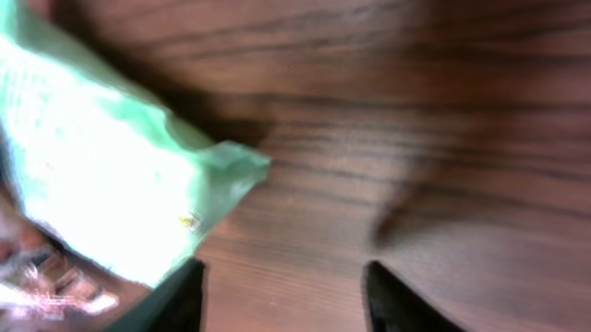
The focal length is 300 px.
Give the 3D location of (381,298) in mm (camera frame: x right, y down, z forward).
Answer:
(24, 35, 79)

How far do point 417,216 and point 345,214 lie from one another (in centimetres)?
2.2

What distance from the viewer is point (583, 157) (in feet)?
0.212

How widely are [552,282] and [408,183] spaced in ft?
0.169

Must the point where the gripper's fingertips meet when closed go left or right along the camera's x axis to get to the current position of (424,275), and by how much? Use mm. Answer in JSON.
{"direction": "right", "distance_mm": 45}

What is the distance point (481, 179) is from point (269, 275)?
3.73 inches

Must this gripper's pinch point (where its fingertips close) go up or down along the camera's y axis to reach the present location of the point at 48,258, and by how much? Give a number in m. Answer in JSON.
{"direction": "down", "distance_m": 0.023}

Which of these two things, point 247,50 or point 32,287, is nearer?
point 247,50

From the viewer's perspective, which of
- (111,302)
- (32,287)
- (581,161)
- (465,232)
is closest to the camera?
(581,161)

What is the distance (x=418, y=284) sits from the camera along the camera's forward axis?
105 millimetres

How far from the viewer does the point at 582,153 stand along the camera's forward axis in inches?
2.53

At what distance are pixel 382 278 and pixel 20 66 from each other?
0.353 ft

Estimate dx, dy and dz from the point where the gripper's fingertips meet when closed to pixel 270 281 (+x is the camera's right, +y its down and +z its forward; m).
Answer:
(-0.010, 0.019, 0.042)

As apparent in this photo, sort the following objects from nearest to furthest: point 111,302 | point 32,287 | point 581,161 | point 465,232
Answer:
point 581,161 → point 465,232 → point 32,287 → point 111,302

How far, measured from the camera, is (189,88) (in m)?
0.090

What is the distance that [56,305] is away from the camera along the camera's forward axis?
194 mm

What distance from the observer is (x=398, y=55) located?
6.6 centimetres

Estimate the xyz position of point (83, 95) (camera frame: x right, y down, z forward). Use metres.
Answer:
(-0.052, -0.017, 0.074)

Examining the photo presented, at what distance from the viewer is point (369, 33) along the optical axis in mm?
65

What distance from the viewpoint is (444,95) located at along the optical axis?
2.64 inches

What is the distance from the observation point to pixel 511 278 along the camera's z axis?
0.090 metres

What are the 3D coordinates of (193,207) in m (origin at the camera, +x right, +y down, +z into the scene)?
(-0.027, 0.012, 0.081)

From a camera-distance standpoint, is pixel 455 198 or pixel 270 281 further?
pixel 270 281

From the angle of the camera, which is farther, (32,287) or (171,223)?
(32,287)

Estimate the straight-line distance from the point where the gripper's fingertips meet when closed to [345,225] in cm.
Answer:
2.4

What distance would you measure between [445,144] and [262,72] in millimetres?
50

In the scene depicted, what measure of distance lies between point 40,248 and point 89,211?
11.9 centimetres
